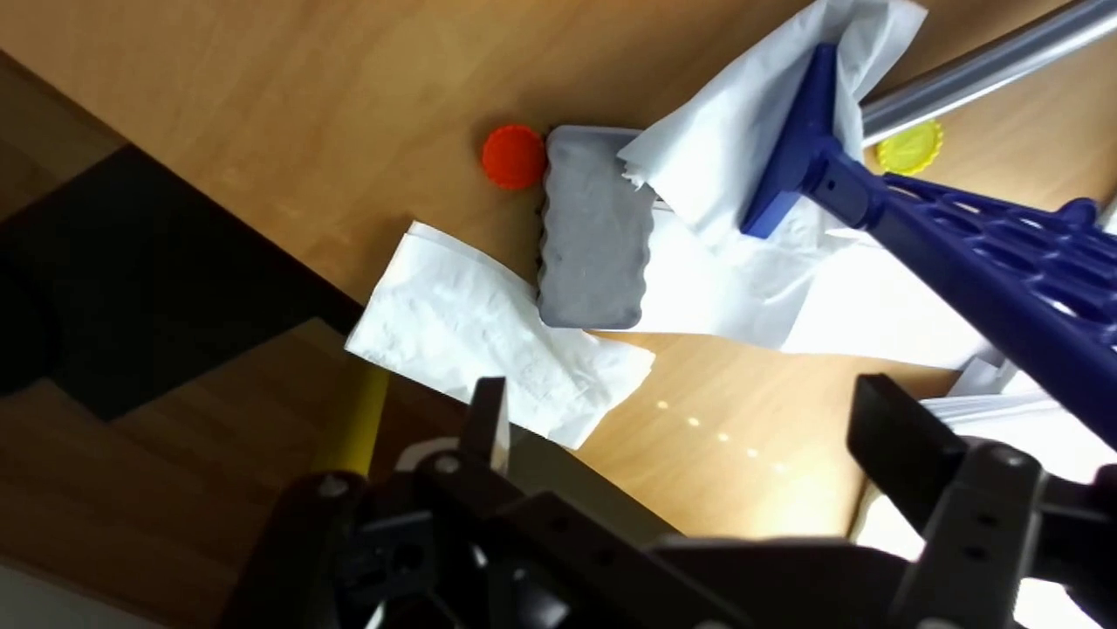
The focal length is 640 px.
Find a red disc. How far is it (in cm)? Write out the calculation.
Location: (513, 155)
Endpoints: (479, 157), (545, 157)
Apparent span = 545 − 479 = 66 px
Actual span ≈ 3.3 cm
Distance from the camera = focal length × actual span / apparent span = 640 × 3.3 / 66 = 32.0 cm
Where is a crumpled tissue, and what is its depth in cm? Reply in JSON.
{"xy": [710, 148], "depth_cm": 31.3}
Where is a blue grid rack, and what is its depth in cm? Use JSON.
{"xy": [977, 270], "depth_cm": 20.9}
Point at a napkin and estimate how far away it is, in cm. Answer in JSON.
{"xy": [498, 322], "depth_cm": 37.0}
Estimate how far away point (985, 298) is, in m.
0.203
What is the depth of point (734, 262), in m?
0.364
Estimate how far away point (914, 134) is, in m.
0.330
